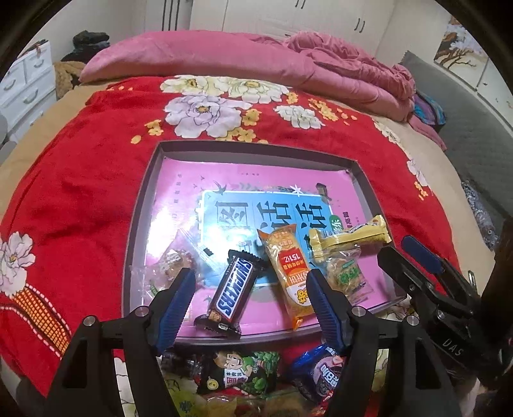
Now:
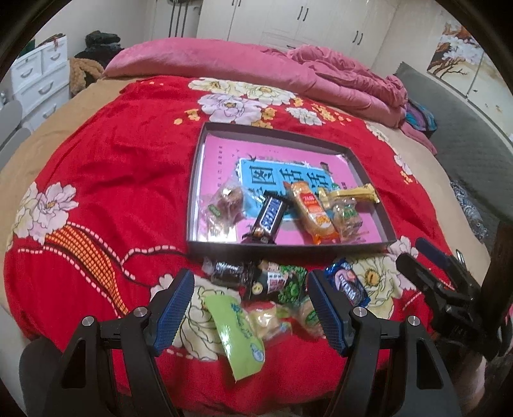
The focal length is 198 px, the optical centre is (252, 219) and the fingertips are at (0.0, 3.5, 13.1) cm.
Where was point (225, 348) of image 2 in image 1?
out of view
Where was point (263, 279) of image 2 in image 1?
[218, 376]
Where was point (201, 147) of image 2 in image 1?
[151, 180]
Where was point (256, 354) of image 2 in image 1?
out of view
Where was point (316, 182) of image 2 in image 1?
[308, 218]
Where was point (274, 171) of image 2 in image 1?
[250, 208]
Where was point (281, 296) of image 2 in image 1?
[244, 386]
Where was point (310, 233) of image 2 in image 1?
[288, 312]
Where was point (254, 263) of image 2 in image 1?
[209, 356]
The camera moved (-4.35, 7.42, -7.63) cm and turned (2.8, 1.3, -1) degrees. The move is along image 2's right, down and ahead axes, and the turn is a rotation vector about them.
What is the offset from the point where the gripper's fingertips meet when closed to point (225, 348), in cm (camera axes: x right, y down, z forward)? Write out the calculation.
Same point in image 1: out of view, so can't triangulate
Depth by eye ~ 12.6 cm
Right of the camera ~ -2.1 cm
Down from the camera ~ 9.7 cm
Offset = (right, down, depth) - fingertips = (-2.1, 9.7, 12.6) - (0.0, 3.5, 13.1) = (-2.1, 6.2, -0.5) cm
Between the fingers? no
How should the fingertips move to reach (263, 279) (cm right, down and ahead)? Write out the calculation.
Same point in image 1: (218, 376)
Lens distortion: too large to triangulate
Depth by eye ~ 19.2 cm
Right of the camera = (x - centre x) * depth / focal length = (263 - 252) * 19.2 / 198 = 1.1 cm
Down from the camera = (y - centre y) * depth / focal length = (279 - 219) * 19.2 / 198 = 5.8 cm
Offset = (right, down, depth) - fingertips = (1.1, 5.8, 19.2) - (0.0, 3.5, 13.1) = (1.1, 2.3, 6.1) cm
Between the fingers? no
